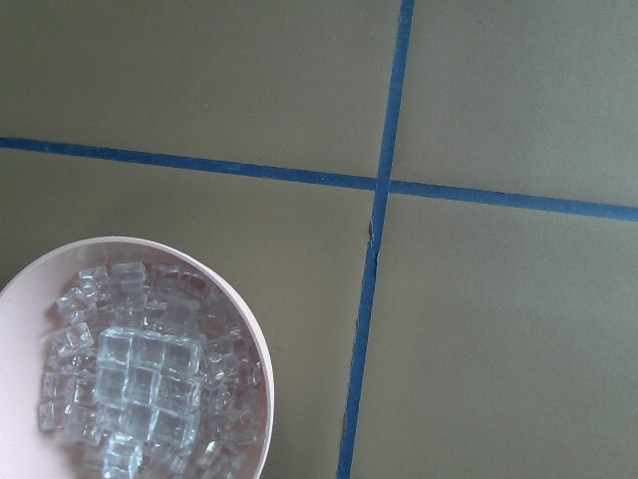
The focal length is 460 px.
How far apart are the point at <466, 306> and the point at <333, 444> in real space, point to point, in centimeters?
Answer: ~14.9 cm
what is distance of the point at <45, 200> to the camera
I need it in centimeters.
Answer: ~39.8 cm
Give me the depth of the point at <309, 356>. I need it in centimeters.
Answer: ~36.6 cm
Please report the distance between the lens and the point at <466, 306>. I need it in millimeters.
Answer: ~353 mm
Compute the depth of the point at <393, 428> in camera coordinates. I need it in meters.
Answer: ~0.356 m
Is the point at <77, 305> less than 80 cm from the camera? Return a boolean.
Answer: true
